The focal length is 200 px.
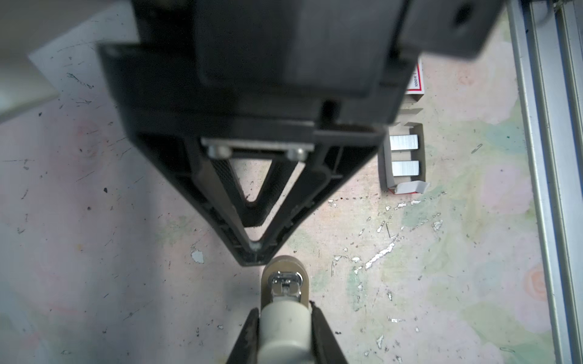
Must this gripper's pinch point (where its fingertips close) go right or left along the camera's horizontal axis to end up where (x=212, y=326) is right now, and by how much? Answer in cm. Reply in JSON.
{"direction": "left", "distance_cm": 6.1}

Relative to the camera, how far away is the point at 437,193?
18.4 cm

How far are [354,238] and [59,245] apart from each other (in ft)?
0.86

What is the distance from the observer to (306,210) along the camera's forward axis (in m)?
0.08

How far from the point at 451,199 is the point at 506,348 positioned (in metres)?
0.13

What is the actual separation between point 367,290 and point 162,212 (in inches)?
7.57

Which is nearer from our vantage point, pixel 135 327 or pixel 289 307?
pixel 289 307

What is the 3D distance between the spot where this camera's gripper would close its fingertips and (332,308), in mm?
102

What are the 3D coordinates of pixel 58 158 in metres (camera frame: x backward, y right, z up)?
(-0.187, -0.206, 0.035)

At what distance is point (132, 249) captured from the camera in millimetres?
182

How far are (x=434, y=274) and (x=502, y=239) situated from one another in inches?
2.69

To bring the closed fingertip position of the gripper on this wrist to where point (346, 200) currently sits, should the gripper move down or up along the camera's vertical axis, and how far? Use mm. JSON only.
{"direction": "up", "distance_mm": 49}

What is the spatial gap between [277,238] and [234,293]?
0.352 feet

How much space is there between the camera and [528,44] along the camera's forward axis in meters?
0.19

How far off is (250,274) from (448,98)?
0.23m

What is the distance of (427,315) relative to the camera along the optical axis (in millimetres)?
178

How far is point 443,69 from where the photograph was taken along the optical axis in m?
0.19

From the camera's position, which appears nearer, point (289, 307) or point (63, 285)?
point (289, 307)

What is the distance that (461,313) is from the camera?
0.583 ft

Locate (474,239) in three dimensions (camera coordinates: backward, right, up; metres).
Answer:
(-0.181, 0.169, -0.034)

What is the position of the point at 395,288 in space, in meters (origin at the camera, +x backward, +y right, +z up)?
(-0.179, 0.098, -0.074)

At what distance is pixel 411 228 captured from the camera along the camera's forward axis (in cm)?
18.2

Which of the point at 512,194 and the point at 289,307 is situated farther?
the point at 512,194

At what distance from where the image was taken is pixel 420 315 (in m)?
0.18

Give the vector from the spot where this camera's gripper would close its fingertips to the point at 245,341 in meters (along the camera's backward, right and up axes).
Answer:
(0.021, -0.013, 0.003)
